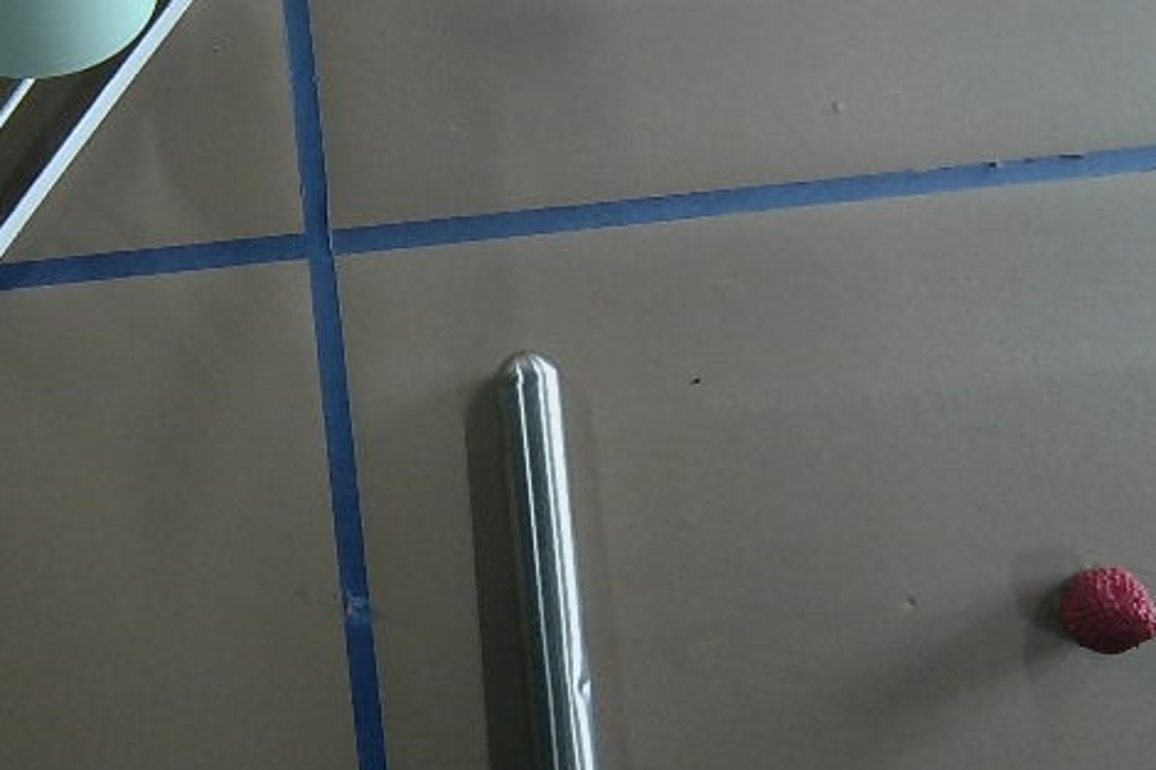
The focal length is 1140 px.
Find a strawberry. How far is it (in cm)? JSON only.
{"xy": [1105, 606], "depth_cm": 40.7}
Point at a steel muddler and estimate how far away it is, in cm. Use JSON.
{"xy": [552, 616], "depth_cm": 40.3}
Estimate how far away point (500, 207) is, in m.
0.434
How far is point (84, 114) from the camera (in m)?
0.423
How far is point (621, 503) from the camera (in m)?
0.425
